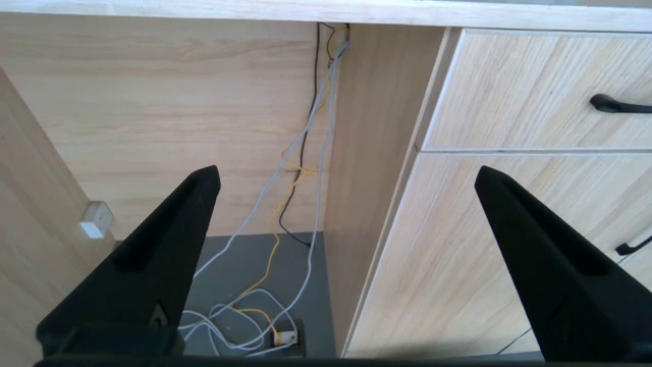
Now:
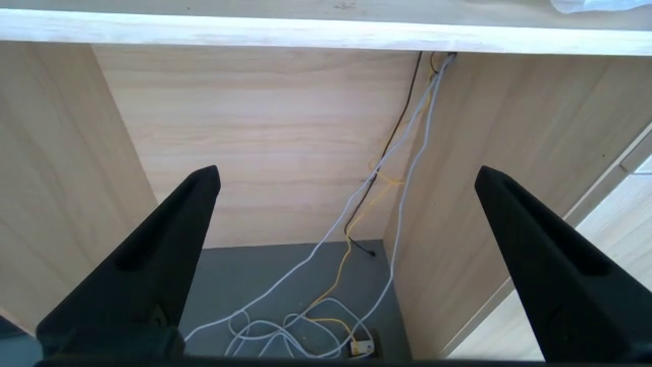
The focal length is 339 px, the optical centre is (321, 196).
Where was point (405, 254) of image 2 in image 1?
[330, 245]
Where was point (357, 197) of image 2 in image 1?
[286, 188]
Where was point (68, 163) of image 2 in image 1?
out of view
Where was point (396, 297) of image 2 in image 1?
[328, 288]
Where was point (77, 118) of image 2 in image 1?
out of view
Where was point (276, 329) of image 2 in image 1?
[200, 319]
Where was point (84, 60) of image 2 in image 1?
out of view
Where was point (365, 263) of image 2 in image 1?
[296, 255]
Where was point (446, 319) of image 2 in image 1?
[347, 309]
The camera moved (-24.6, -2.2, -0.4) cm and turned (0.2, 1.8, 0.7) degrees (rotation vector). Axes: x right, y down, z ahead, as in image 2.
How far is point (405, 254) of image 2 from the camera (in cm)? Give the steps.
Match in image 1: (330, 245)
Lens distortion: small
Corrected for the turn = (330, 245) rotated by (-0.2, -1.8, -0.7) degrees = (320, 246)
Shift in x = 320 − 405 = -85 px
Pixels from centre = 320 − 321 = -1 px
Depth = (focal length × move right − pixels from centre × move ahead) / shift = (339 × (-24.6) − (-1) × (-0.4)) / (-85) = (-8339.4 − 0.4) / (-85) = -8339.8 / (-85) = 98.1 cm
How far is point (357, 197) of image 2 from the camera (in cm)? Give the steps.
Match in image 1: (286, 188)
Lens distortion: small
Corrected for the turn = (286, 188) rotated by (-0.2, -1.8, -0.7) degrees = (275, 190)
Shift in x = 275 − 357 = -82 px
Pixels from centre = 275 − 321 = -46 px
Depth = (focal length × move right − pixels from centre × move ahead) / shift = (339 × (-24.6) − (-46) × (-0.4)) / (-82) = (-8339.4 − 18.4) / (-82) = -8357.8 / (-82) = 101.9 cm
